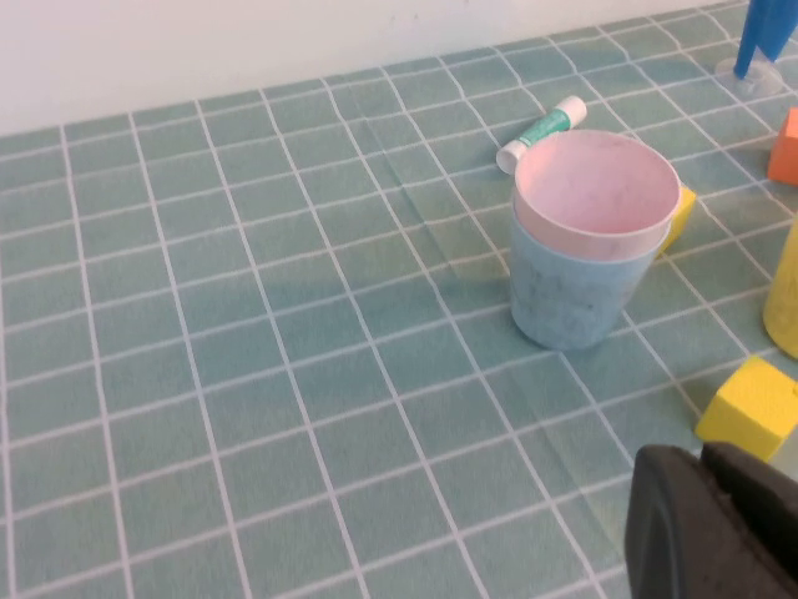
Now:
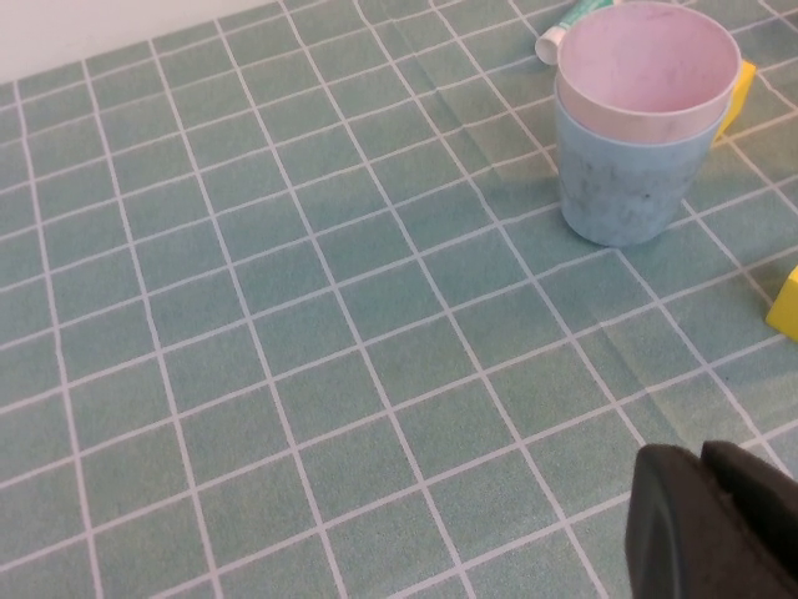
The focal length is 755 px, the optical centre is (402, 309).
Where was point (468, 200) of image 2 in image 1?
[424, 293]
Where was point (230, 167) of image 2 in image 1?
[196, 242]
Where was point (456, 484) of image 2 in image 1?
[391, 573]
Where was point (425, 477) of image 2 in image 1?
[361, 563]
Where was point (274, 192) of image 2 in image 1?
[238, 270]
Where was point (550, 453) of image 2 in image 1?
[485, 548]
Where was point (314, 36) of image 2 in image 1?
[290, 126]
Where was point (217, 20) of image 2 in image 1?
[198, 101]
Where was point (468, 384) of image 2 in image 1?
[410, 473]
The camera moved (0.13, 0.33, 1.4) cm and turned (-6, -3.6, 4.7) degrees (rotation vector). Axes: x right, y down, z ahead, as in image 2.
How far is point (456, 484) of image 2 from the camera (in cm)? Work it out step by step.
Match in image 1: (391, 573)
Lens distortion: small
Without the rotation = (391, 573) rotated by (6, 3.6, -4.7) degrees = (456, 486)
Disparity in y = 486 − 484 = 2 px, too small to triangulate
Depth by eye ≈ 33.4 cm
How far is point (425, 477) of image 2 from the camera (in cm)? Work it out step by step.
Match in image 1: (361, 563)
Lens distortion: small
Without the rotation = (361, 563) rotated by (6, 3.6, -4.7) degrees = (426, 478)
Disparity in x = 426 − 425 = 1 px, too small to triangulate
Depth by eye ≈ 33.7 cm
